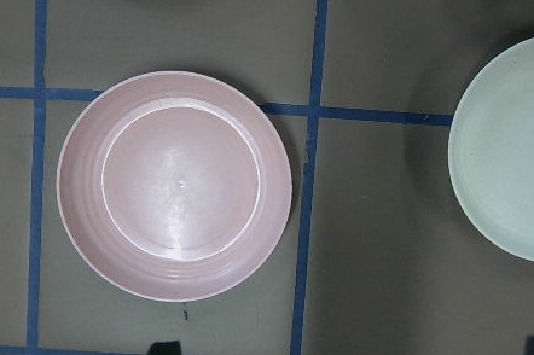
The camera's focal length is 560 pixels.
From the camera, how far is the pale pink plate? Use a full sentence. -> Measured from the camera, the pale pink plate is 509 millimetres away.
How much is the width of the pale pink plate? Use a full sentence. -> Measured across, the pale pink plate comes to 204 millimetres.
